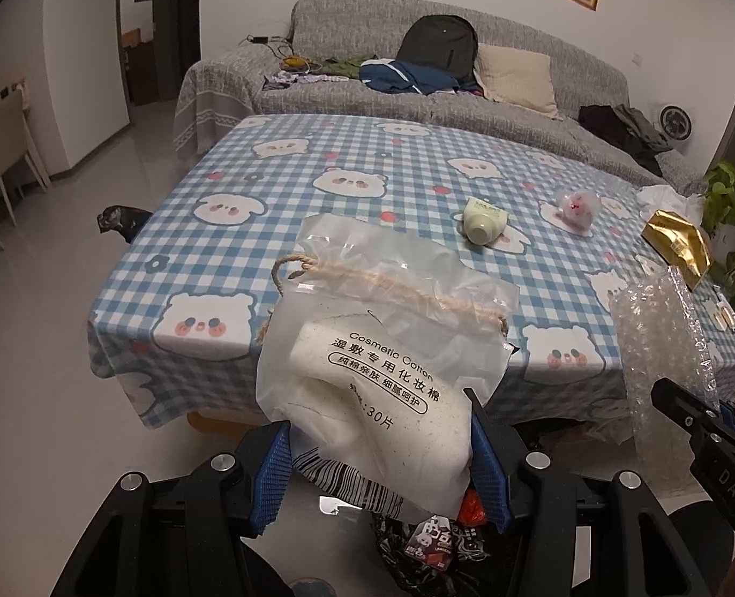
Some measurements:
distance the point at (361, 492) and the point at (307, 522)
Answer in millimeters. No need to be exact. Return JSON.
=> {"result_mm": 582}
distance the point at (520, 406) and the point at (295, 152)
Answer in millimeters. No need to be exact. Return JSON.
=> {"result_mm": 497}
distance the point at (151, 149) and the point at (259, 119)
Answer in millimeters. No need to be exact. Return JSON.
=> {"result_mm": 1811}
Tell me if the point at (151, 149) is beyond 1000 millimetres from the camera. Return JSON.
=> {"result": true}
Judge whether the point at (361, 492) lies more than 200 millimetres away from the camera. Return JSON.
=> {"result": false}
the point at (230, 81) vs the point at (307, 522), which is further away
Return JSON.
=> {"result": "point at (230, 81)"}
